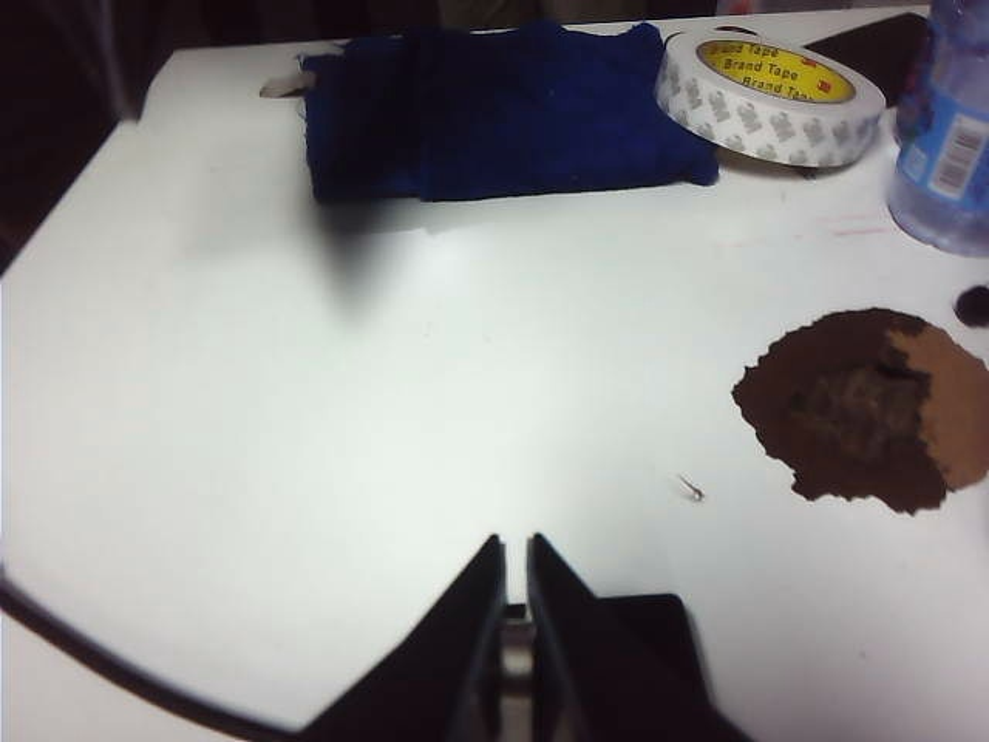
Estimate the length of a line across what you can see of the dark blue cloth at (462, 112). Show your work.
True size ≈ 19.2 cm
Edge pixels: (308, 123), (654, 100)
Size in the image = sqrt((654 - 308)^2 + (123 - 100)^2) = 347 px
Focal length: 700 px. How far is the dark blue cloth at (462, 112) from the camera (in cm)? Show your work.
Distance = focal length * true size / size in the image = 700 * 19.2 / 347 = 38.7 cm
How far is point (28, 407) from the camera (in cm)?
26.0
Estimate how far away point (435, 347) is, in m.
0.270
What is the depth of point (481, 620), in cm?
7.5
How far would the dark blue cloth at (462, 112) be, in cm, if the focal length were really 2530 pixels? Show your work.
Distance = focal length * true size / size in the image = 2530 * 19.2 / 347 = 140.0 cm
